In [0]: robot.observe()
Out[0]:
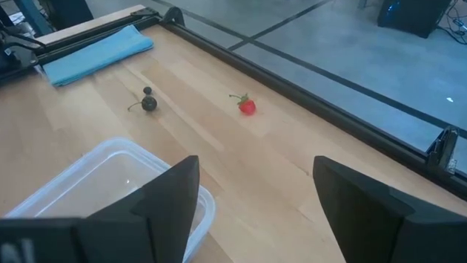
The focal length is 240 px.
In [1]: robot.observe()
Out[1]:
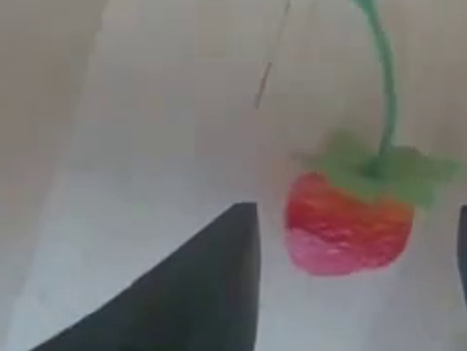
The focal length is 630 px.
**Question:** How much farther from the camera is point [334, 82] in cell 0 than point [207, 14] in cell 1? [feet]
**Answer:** 6.0

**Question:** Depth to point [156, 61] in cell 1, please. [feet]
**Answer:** 0.4

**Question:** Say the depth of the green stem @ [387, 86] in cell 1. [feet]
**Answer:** 0.4

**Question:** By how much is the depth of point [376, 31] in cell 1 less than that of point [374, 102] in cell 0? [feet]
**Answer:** 5.4

